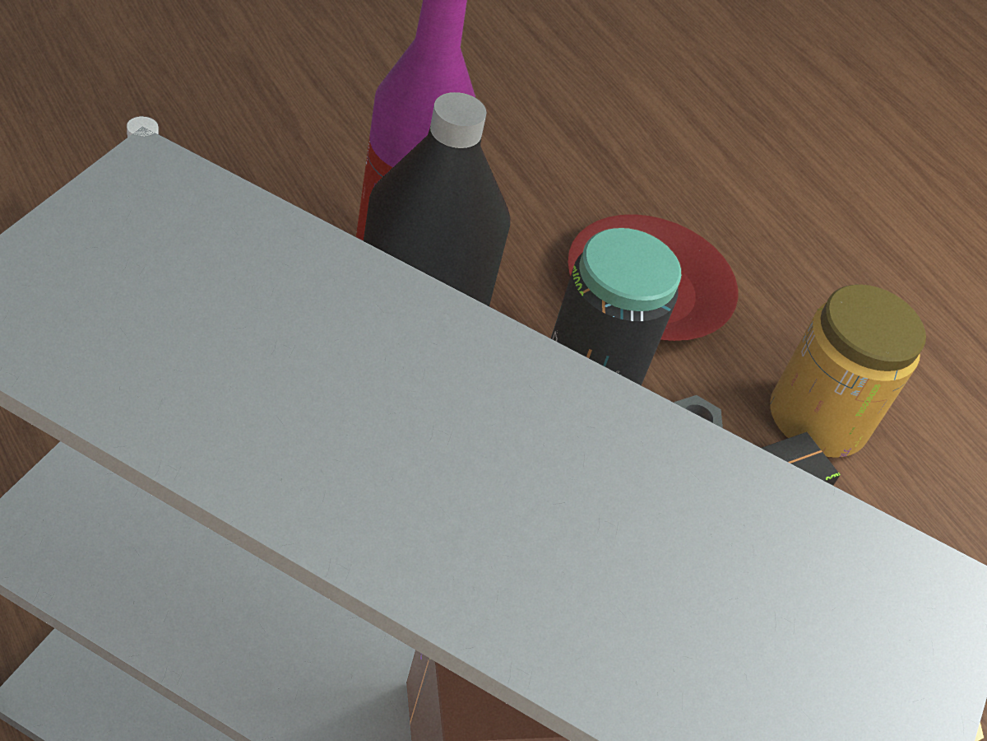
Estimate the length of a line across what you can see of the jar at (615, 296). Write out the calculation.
True size ≈ 7.5 cm
Edge pixels: (570, 278), (668, 319)
Size in the image = sqrt((668 - 570)^2 + (319 - 278)^2) = 106 px
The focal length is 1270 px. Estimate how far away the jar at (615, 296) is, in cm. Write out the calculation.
Distance from the camera = focal length * true size / size in the image = 1270 * 7.5 / 106 = 89.9 cm
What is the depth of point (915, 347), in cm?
93.9
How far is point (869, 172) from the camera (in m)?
1.276
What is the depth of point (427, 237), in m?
0.743
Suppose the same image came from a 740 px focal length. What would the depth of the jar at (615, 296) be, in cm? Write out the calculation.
Distance from the camera = focal length * true size / size in the image = 740 * 7.5 / 106 = 52.4 cm
